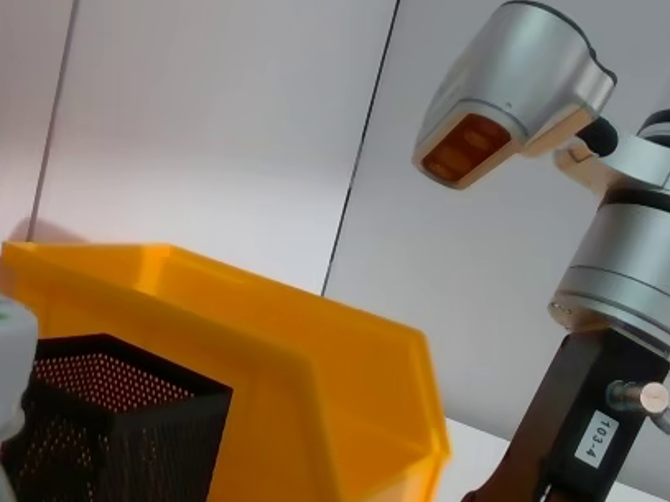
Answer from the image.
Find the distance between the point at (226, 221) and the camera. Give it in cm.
It's roughly 72.8 cm from the lens.
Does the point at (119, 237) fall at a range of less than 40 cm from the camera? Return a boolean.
False
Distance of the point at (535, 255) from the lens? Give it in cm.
I'd say 84.6 cm.
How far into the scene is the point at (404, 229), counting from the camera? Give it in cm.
89.0 cm or so.
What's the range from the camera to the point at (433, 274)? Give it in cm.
The camera is 88.1 cm from the point at (433, 274).
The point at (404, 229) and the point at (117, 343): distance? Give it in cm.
49.2 cm
